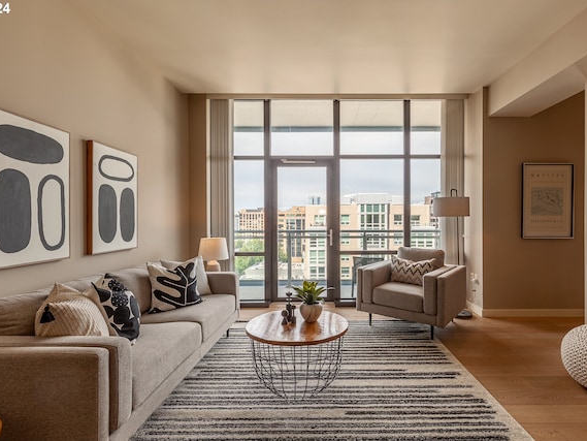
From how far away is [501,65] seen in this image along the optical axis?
12.1 feet

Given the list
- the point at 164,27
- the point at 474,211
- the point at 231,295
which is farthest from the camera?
the point at 474,211

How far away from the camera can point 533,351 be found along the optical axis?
3140 millimetres

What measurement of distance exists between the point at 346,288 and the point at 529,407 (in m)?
2.75

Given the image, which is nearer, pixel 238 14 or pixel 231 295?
pixel 238 14

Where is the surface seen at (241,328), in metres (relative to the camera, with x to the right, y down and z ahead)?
(-0.56, 1.18, 3.79)

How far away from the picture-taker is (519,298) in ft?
13.9

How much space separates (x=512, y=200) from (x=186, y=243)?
4.13 meters

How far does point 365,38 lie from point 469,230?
9.35 feet

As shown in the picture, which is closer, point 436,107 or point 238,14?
point 238,14

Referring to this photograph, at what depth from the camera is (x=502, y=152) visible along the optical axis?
167 inches

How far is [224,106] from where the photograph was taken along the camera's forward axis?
184 inches

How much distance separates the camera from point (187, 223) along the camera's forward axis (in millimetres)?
4635

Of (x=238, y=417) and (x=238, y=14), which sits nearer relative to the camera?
(x=238, y=417)

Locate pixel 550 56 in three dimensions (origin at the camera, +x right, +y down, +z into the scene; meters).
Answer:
(2.27, -1.45, 3.08)

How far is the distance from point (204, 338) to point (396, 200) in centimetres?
325

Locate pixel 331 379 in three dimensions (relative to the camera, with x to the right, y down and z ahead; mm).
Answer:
(283, 1177, 2584)

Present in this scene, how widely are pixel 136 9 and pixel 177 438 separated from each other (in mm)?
2948

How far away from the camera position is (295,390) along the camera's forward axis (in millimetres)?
2437

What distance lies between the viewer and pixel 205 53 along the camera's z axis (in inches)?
132

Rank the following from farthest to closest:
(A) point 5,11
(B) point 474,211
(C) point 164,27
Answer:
(B) point 474,211, (C) point 164,27, (A) point 5,11

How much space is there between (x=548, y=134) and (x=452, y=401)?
3.55 m

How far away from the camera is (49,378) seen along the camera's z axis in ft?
4.79
